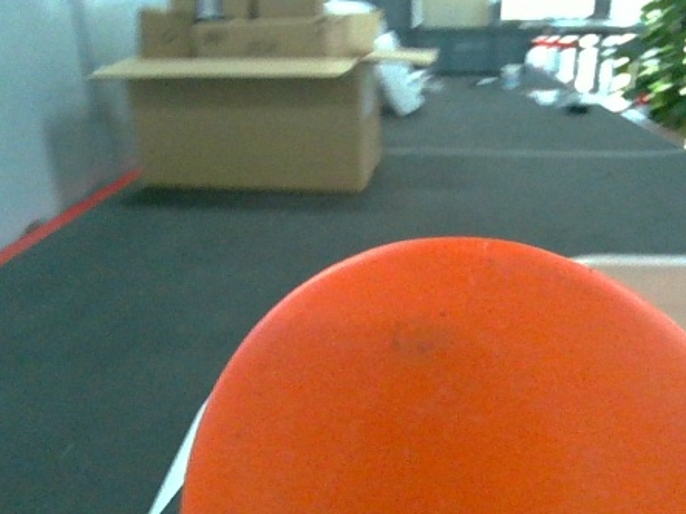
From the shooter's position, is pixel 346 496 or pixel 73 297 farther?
pixel 73 297

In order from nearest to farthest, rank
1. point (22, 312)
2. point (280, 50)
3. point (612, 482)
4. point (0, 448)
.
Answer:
point (612, 482)
point (0, 448)
point (22, 312)
point (280, 50)

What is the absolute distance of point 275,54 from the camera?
1.149 m

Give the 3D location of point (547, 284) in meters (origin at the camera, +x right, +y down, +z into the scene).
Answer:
(0.024, 0.003, 0.071)

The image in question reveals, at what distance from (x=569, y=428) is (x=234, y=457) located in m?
0.036

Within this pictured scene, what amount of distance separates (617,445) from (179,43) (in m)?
1.253

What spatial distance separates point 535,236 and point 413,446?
0.949 m

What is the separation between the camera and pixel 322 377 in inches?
2.71

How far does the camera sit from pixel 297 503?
64mm

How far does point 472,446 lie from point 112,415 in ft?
1.913

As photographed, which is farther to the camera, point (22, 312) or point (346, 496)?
point (22, 312)

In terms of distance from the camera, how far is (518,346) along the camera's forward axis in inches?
2.63

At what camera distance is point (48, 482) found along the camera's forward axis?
0.502m

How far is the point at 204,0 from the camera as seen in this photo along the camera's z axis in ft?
3.875

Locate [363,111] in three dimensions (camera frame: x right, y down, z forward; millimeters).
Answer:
(39, -268, 1163)

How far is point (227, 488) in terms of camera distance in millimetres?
67

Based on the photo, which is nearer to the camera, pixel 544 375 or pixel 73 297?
pixel 544 375

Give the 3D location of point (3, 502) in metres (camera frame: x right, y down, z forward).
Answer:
(-0.264, 0.192, 0.484)

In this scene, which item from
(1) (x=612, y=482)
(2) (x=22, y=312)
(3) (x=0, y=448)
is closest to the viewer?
(1) (x=612, y=482)

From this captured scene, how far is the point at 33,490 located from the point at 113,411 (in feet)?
0.349

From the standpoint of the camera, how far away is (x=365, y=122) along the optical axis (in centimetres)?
118.7

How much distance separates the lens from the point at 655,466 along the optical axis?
61 millimetres
